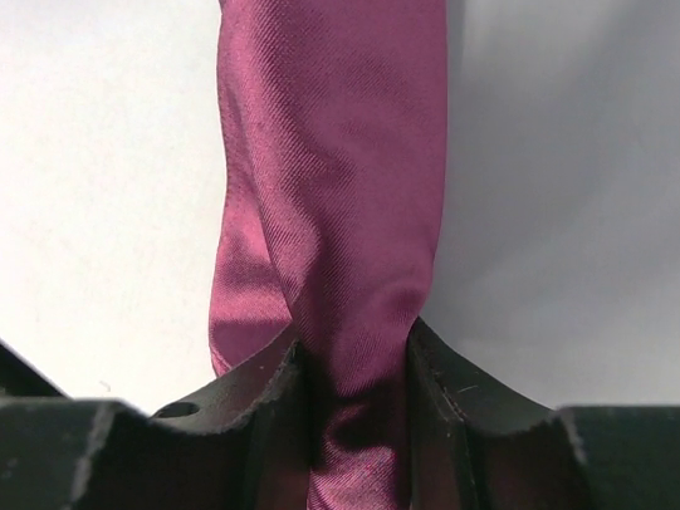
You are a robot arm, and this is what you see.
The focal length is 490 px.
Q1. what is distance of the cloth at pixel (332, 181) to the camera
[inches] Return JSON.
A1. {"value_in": 4.4}

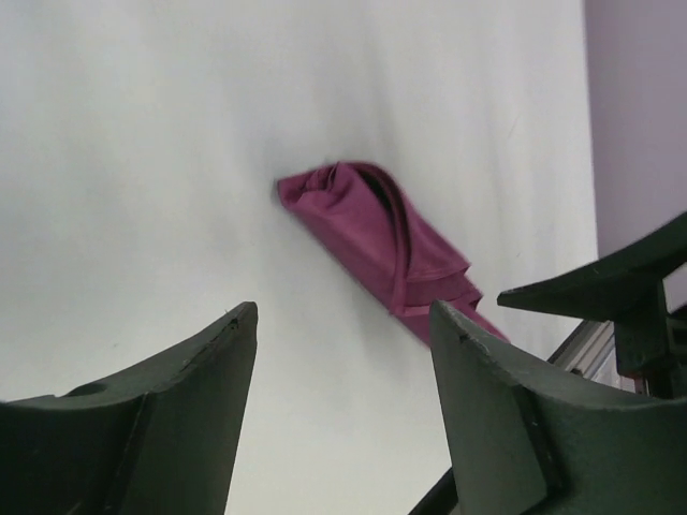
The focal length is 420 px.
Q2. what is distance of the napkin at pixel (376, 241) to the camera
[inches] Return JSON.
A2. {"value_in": 10.7}

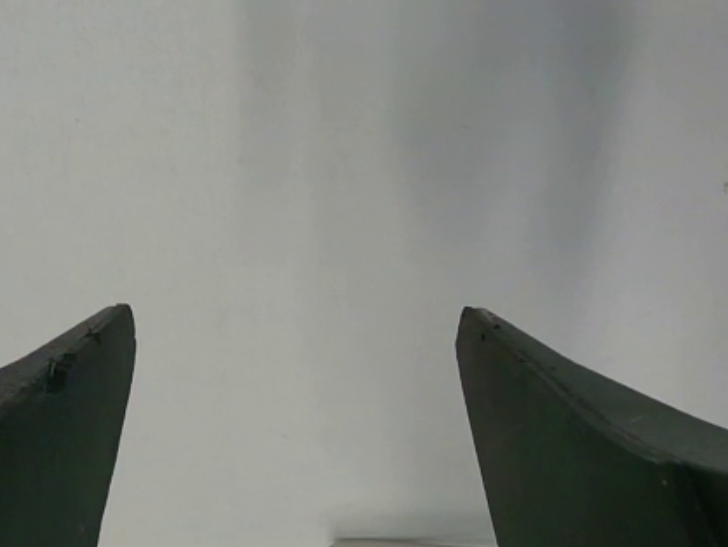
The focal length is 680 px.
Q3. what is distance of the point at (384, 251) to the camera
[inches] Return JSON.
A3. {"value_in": 10.8}

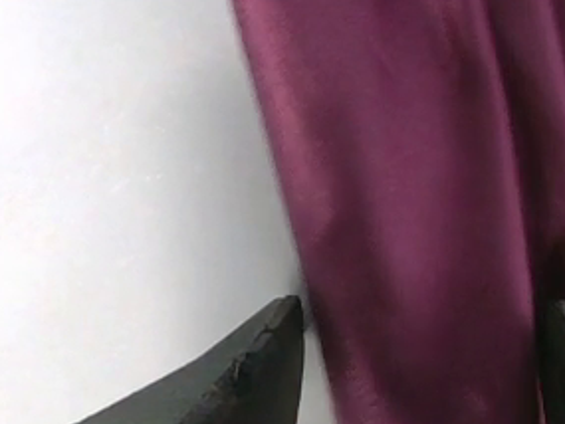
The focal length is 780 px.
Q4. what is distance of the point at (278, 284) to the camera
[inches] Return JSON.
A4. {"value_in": 6.3}

